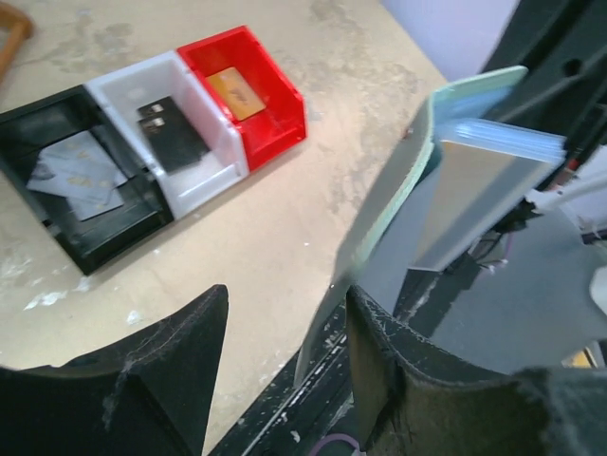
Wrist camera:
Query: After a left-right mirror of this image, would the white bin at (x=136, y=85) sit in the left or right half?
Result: right
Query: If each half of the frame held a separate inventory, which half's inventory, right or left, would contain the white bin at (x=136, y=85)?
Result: left
